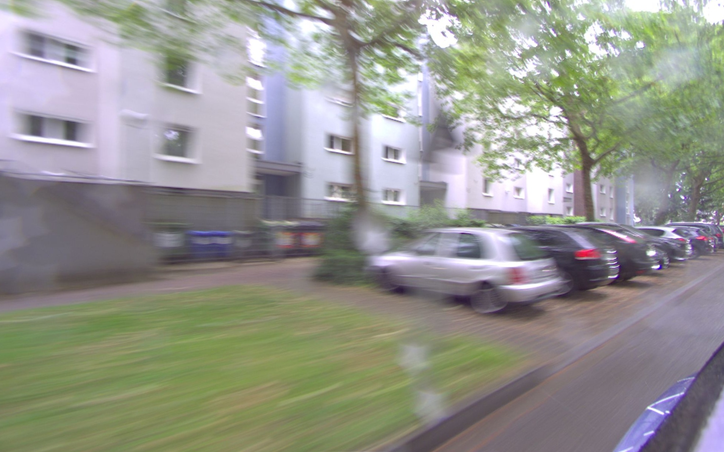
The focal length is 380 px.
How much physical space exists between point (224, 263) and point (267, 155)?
10.3 meters

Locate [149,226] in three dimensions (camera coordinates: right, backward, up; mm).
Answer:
(-6641, -11659, -16)

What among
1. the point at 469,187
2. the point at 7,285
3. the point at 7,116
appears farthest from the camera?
the point at 469,187

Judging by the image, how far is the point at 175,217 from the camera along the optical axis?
11.0 meters

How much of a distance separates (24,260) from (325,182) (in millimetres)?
14639

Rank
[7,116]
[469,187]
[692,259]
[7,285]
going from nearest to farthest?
[7,285] < [7,116] < [692,259] < [469,187]

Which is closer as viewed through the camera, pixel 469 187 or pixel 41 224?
pixel 41 224

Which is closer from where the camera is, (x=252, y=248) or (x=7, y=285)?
(x=7, y=285)

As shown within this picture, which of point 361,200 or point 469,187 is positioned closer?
point 361,200

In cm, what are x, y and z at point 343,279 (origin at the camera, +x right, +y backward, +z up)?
(-42, -835, -114)

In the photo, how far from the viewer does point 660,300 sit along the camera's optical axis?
7.46 meters

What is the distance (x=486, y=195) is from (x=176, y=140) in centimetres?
2261

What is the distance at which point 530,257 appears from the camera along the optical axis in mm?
6260

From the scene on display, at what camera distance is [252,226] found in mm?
15068

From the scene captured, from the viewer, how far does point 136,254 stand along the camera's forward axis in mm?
8979

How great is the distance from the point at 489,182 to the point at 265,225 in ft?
70.7

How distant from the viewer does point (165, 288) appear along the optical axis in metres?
7.75

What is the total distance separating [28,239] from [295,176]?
45.7ft

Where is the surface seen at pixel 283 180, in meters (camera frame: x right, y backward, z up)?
(-4.58, -21.70, 2.55)

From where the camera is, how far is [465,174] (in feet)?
92.1

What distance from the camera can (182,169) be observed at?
579 inches

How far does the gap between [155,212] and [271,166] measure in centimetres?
721

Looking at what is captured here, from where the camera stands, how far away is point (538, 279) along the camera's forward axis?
6076 millimetres
